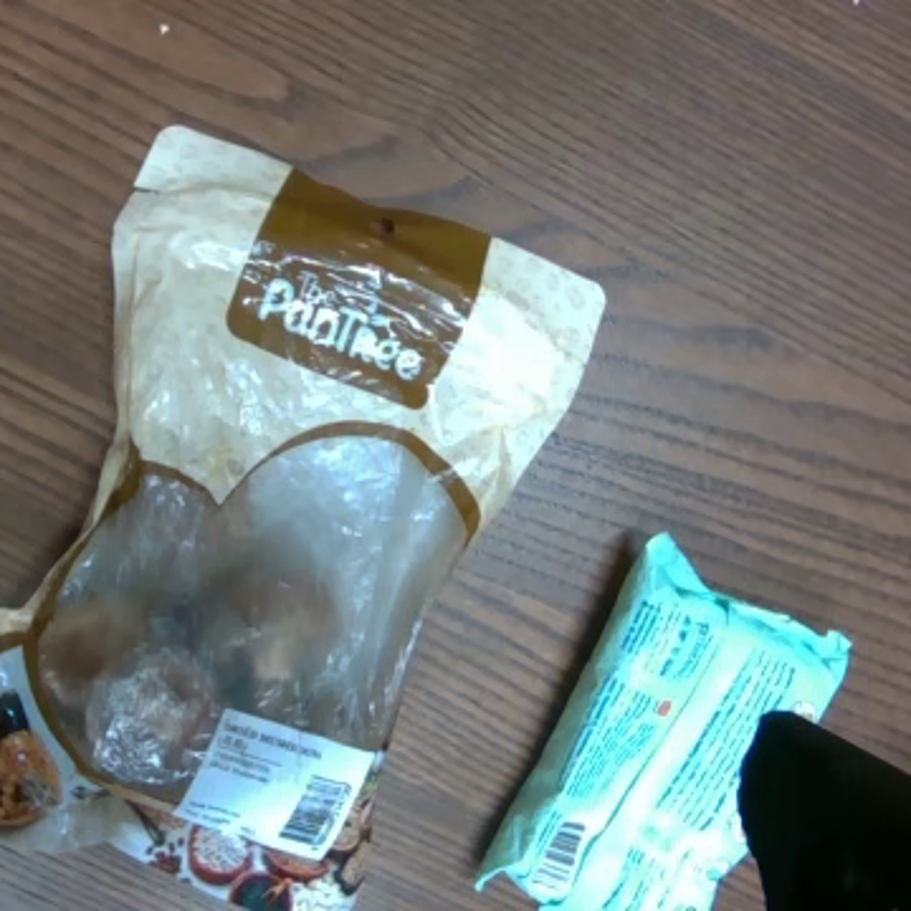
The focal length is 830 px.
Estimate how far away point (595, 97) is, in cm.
27.9
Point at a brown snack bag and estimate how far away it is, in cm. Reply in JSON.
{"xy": [355, 342], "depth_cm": 25.2}
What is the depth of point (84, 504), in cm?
26.7
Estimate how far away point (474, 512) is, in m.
0.263
